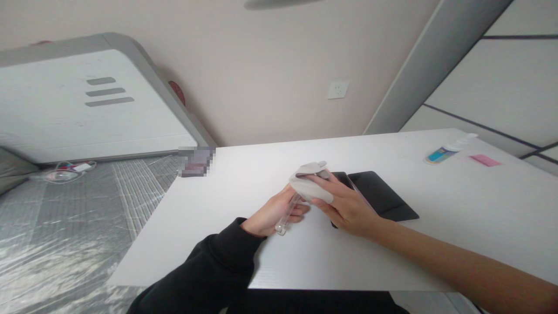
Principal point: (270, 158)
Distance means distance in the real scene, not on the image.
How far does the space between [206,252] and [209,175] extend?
0.258 meters

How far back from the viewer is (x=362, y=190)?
313 millimetres

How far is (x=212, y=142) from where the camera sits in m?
0.841

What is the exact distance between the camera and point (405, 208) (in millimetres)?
273

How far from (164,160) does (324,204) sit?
891mm

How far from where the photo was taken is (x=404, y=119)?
2.174ft

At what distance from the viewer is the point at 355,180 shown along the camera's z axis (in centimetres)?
33.5

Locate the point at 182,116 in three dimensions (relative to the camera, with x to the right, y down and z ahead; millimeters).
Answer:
(-403, -258, 635)

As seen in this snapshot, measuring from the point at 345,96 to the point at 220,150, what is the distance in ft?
2.394

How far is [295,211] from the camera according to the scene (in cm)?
25.2

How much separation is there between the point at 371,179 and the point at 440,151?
17.9 cm

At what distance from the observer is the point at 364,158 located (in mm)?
400

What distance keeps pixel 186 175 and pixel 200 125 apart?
450mm

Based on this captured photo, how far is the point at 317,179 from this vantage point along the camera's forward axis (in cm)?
23.7

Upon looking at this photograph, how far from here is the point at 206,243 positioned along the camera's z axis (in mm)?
219

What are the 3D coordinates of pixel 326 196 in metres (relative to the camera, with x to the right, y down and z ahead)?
(0.082, 0.073, 0.202)

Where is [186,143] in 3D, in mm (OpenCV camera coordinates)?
(-466, -112, 767)

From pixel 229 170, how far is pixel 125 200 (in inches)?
22.55
